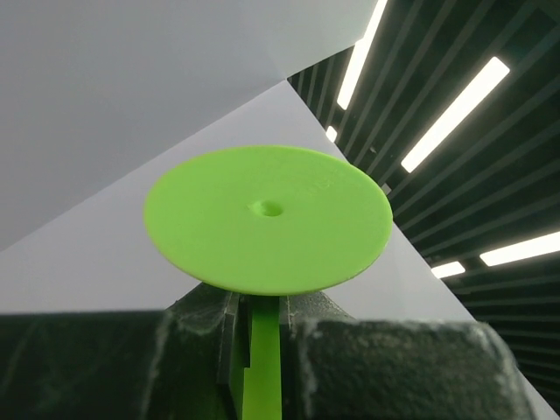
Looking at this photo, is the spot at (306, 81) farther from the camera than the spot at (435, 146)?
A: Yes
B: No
A
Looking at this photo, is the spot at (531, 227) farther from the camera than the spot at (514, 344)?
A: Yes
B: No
B
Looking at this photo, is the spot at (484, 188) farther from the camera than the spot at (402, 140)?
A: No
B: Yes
A
